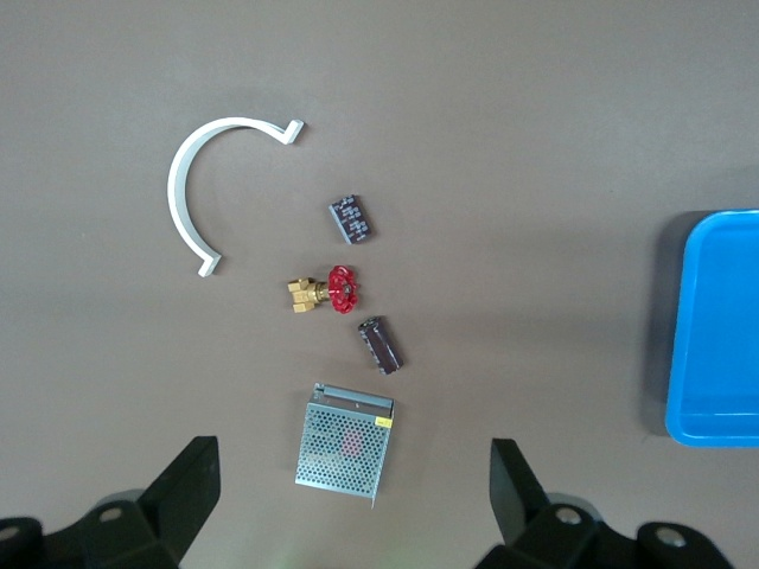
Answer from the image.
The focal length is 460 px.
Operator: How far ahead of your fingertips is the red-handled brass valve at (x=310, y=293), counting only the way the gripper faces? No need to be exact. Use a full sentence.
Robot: Projected onto the approach axis, the distance from the fingertips to the red-handled brass valve at (x=310, y=293) comes to 34 cm.
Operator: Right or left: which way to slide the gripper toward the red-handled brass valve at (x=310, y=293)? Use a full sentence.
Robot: With respect to the fingers, the red-handled brass valve at (x=310, y=293) is located on the left.
